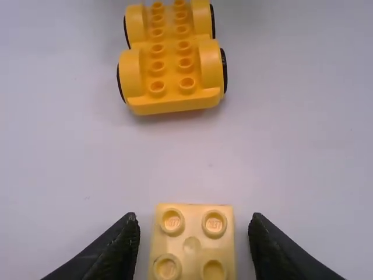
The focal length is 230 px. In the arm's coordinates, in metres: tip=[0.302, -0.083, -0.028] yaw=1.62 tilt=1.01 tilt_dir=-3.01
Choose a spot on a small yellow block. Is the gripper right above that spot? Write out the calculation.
Small yellow block: at (193, 247)
Spot straight below the gripper: (192, 224)
Gap right in the picture ~ 0.002 m
Gap up in the picture ~ -0.009 m
Picture right, in the arm's axes = (cos(yaw), sin(yaw)) = (cos(1.62), sin(1.62)) = (-0.049, 0.999)
Picture up, in the arm's axes = (-sin(yaw), cos(yaw)) = (-0.999, -0.049)
Move = gap right * picture right + gap up * picture up = 0.002 * (-0.049, 0.999) + (-0.009) * (-0.999, -0.049) = (0.009, 0.002) m
Target = tip + move = (0.302, -0.083) + (0.009, 0.002) = (0.311, -0.081) m
Length of the move = sqrt(0.009**2 + 0.002**2) = 0.009 m
Lined up (within 0.02 m)? 0.009 < 0.02, so yes
